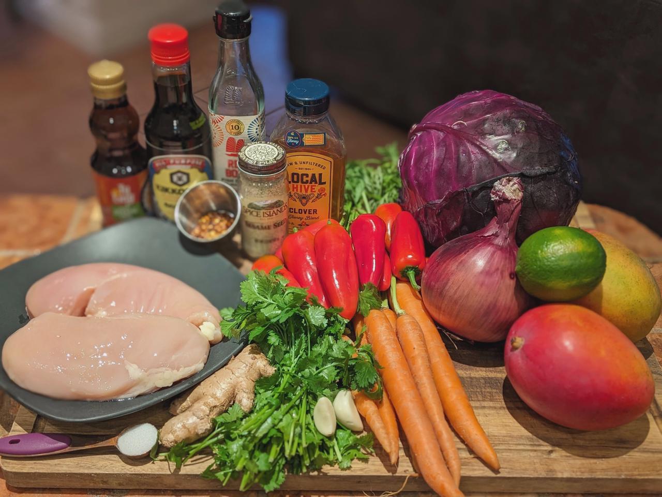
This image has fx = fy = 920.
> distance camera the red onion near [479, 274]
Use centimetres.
Approx. 77 centimetres.
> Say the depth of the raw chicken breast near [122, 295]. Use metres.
Approx. 0.84 metres.
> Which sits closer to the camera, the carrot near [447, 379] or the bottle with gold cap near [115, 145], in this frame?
The carrot.
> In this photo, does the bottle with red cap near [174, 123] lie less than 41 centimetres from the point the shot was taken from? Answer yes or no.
No.
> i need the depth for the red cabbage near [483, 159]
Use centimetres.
Approx. 80 centimetres.
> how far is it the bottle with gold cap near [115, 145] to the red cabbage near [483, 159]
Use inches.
Approx. 14 inches.
